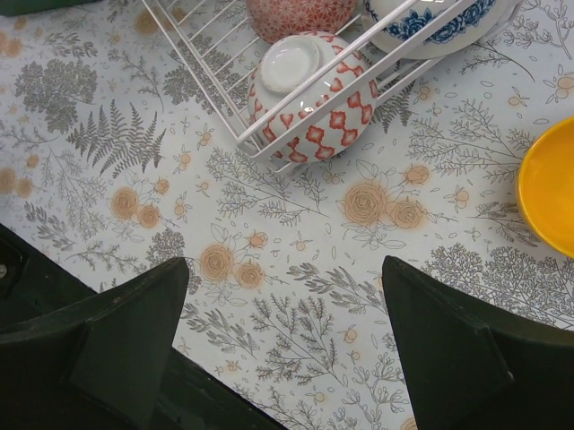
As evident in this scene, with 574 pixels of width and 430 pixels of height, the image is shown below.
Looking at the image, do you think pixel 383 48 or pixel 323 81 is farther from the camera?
pixel 383 48

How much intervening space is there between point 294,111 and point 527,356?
240 millimetres

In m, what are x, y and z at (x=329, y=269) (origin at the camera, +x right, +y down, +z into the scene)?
(0.042, 0.050, 0.351)

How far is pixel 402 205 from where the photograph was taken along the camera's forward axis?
0.336 meters

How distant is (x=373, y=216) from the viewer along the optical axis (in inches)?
13.51

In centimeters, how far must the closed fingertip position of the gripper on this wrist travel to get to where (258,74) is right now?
19.5

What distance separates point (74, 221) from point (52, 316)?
429 millimetres

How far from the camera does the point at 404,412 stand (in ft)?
1.043

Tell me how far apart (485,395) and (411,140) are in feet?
0.992

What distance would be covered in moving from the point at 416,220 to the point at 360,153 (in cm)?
8.5

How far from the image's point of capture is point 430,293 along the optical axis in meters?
0.099

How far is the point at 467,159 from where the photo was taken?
0.323 metres

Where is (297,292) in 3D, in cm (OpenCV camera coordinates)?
(1.0, 7.5, 35.8)

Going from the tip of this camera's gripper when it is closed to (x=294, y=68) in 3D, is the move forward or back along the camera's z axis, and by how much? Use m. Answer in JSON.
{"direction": "forward", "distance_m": 0.118}

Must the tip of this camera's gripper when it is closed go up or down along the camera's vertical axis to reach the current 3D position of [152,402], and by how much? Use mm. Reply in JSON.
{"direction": "down", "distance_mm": 39}

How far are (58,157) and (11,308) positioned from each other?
216mm

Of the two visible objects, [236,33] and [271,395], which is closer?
[271,395]

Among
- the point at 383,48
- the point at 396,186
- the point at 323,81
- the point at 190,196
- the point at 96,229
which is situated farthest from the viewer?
the point at 96,229

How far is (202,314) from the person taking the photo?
38.7cm

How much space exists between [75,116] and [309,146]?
1.194 ft

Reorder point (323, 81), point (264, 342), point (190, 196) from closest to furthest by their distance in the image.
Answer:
point (323, 81), point (264, 342), point (190, 196)

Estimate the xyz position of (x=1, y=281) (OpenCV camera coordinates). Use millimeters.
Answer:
(-389, 85, 474)

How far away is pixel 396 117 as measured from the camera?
1.136 feet

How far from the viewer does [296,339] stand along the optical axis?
35.4 centimetres

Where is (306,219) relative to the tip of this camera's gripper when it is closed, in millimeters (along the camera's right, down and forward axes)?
(21, -19, 214)

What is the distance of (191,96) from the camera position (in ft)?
1.375

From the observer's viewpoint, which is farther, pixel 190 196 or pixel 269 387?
pixel 190 196
